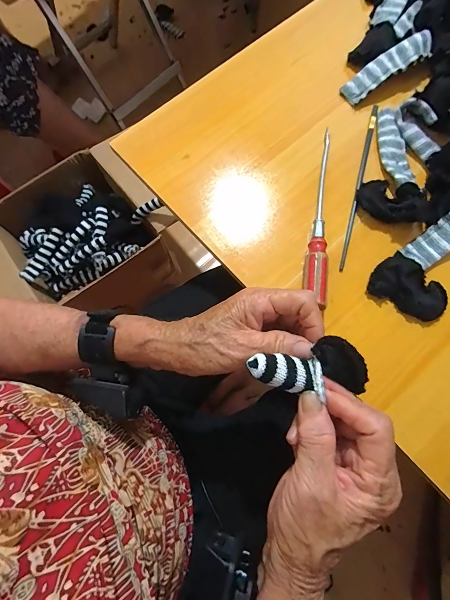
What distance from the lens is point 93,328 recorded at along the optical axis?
0.893 ft

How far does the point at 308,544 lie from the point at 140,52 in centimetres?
159.7

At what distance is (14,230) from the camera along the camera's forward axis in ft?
2.372

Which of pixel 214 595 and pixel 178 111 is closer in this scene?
pixel 178 111

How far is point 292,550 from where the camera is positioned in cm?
19.5

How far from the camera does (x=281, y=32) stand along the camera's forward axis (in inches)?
18.47

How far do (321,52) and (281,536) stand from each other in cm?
58.2

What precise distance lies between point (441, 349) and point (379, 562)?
2.172ft

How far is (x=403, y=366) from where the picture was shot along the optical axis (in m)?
0.327

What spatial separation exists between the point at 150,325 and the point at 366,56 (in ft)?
1.505

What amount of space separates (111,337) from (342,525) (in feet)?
0.693

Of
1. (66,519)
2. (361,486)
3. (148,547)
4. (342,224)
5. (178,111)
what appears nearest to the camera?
(361,486)

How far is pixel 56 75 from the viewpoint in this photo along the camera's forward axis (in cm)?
103.5

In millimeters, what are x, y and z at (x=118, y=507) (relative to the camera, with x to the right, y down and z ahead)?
(-89, 173, 263)

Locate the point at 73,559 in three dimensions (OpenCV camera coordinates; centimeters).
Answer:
(-10.1, 17.2, 20.9)

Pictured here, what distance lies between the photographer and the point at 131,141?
16.46 inches

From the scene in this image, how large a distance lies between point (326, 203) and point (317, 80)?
0.203 meters

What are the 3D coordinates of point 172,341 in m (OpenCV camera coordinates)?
(-0.041, 0.032, 0.244)

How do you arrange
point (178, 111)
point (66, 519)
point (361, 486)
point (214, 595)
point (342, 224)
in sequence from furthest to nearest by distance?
1. point (214, 595)
2. point (178, 111)
3. point (342, 224)
4. point (66, 519)
5. point (361, 486)

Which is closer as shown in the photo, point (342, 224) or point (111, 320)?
point (111, 320)

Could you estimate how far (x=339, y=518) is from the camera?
0.188 metres

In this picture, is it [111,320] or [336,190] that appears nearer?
[111,320]

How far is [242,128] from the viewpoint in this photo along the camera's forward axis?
0.424m
